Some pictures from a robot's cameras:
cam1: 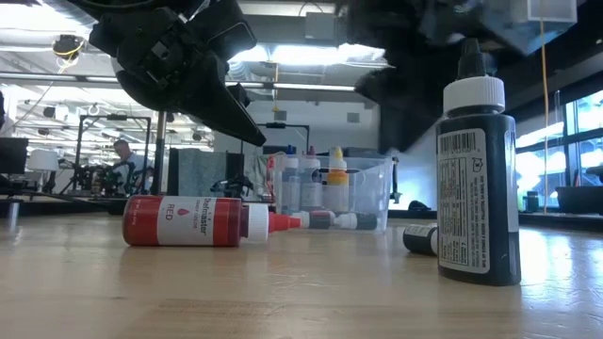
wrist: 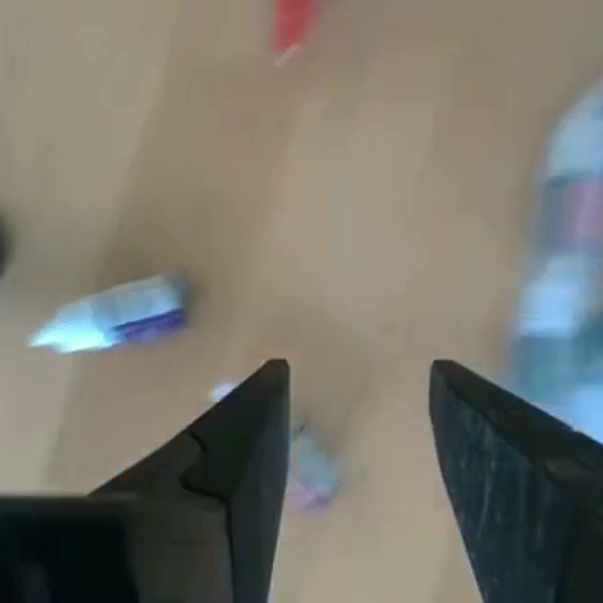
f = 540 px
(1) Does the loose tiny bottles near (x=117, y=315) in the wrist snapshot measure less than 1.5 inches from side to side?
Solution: yes
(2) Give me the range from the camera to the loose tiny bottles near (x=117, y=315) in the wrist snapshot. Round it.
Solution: 6 inches
